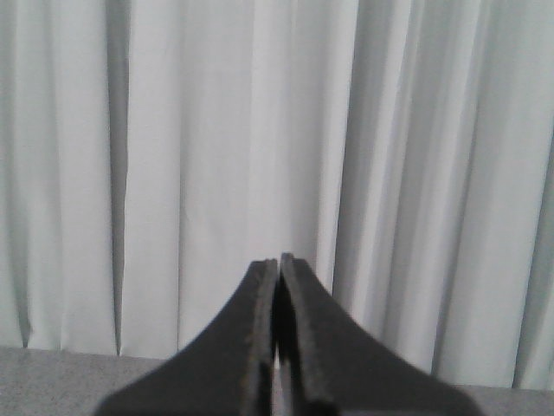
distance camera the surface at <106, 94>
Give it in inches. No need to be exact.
24 in
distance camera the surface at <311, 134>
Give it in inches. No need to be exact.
26 in
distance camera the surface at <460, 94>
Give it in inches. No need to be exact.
25 in
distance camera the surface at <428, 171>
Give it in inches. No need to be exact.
27 in
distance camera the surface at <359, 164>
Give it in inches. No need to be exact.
27 in
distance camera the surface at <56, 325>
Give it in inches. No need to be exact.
26 in
